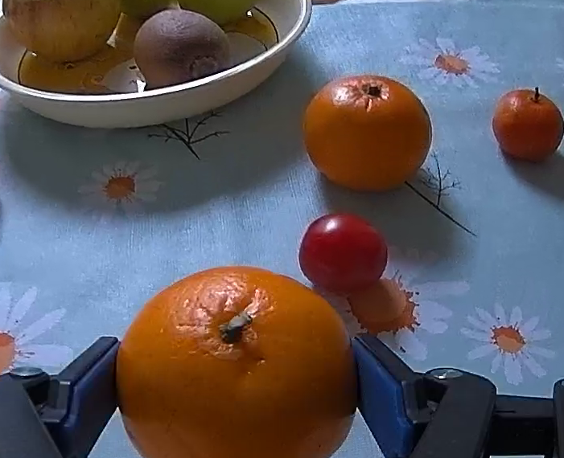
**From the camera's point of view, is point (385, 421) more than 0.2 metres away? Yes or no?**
no

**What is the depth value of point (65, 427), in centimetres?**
Close to 9.7 centimetres.

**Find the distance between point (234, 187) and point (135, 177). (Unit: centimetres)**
Approximately 4.8 centimetres.

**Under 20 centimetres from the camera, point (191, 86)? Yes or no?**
no

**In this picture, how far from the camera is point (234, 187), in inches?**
That's 10.8 inches.

